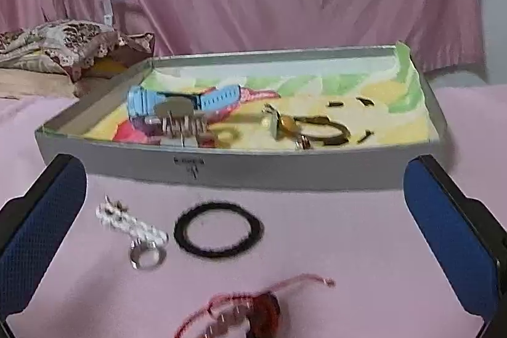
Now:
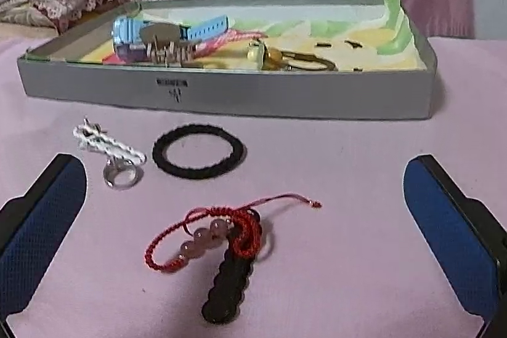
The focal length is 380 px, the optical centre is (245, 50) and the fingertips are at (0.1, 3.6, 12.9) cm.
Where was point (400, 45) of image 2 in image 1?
[411, 101]
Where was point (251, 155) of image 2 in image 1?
[268, 233]
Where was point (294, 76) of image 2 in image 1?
[308, 156]
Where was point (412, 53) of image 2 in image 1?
[423, 112]
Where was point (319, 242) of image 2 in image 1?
[334, 320]
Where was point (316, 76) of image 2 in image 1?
[328, 153]
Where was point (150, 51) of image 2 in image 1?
[165, 126]
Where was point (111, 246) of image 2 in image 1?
[142, 327]
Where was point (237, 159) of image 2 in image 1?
[255, 238]
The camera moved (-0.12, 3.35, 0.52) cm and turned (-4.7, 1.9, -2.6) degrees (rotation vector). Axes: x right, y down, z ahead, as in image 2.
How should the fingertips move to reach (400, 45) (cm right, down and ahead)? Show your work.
In image 1: (411, 101)
Lens distortion: too large to triangulate
Estimated depth ≈ 34.9 cm
Right of the camera ≈ 15.1 cm
Down from the camera ≈ -0.5 cm
Offset = (right, down, depth) − fingertips = (15.1, -0.5, 34.9) − (0.1, 3.6, 12.9) = (15.0, -4.1, 22.0) cm
Between the fingers? no
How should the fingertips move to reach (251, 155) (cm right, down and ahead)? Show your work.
In image 1: (268, 233)
Lens distortion: too large to triangulate
Estimated depth ≈ 22.1 cm
Right of the camera ≈ 0.3 cm
Down from the camera ≈ 6.3 cm
Offset = (right, down, depth) − fingertips = (0.3, 6.3, 22.1) − (0.1, 3.6, 12.9) = (0.2, 2.7, 9.2) cm
Between the fingers? no
